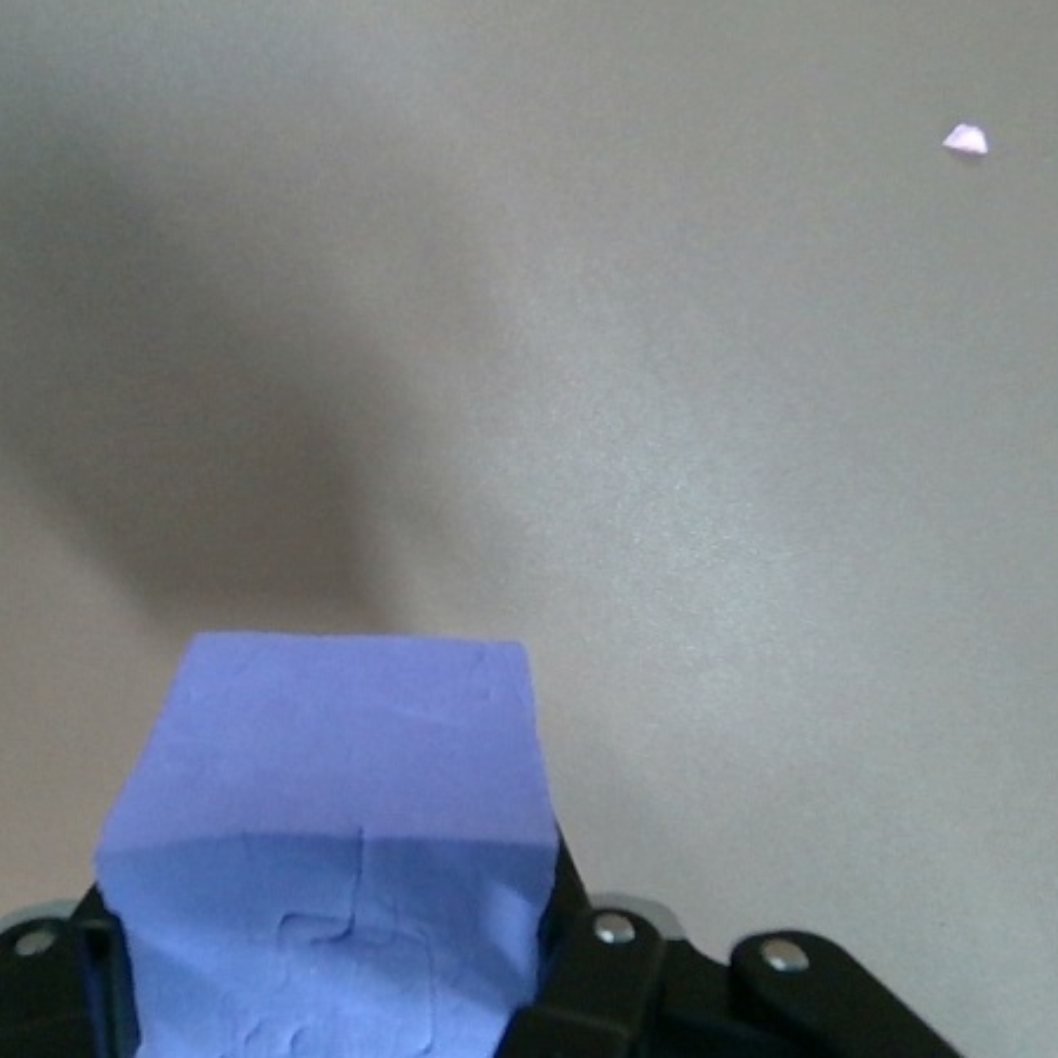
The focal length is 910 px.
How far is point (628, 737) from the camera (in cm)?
27.3
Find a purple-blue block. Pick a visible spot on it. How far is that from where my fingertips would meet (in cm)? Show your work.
Where the fingertips would meet: at (350, 838), depth ≈ 16.4 cm
Purple-blue block: at (327, 849), depth ≈ 11.7 cm
Ahead = object depth - fingertip depth = 11.7 - 16.4 = -4.7 cm
Right of the fingertips ≈ 0.0 cm
Down from the fingertips ≈ -1.6 cm
Distance = sqrt(ahead^2 + right^2 + down^2) = sqrt((-4.7)^2 + 0.0^2 + (-1.6)^2) = 5.0 cm
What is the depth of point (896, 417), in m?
0.252
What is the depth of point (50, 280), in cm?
24.9
